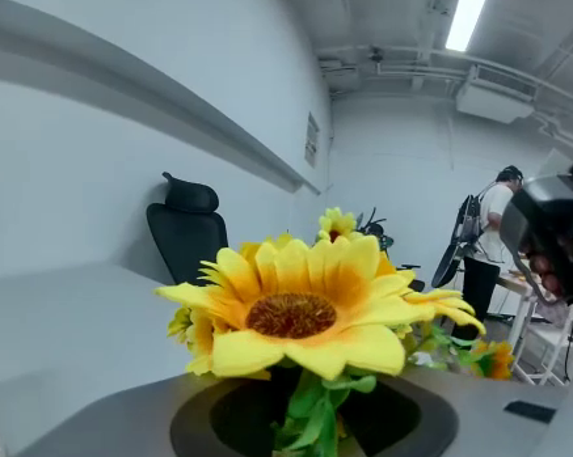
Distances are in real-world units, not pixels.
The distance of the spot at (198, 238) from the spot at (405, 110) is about 288.0 cm.
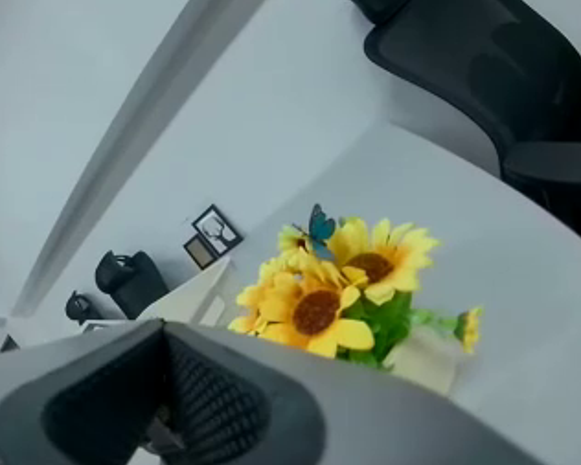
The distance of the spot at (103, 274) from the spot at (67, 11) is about 124.6 cm.
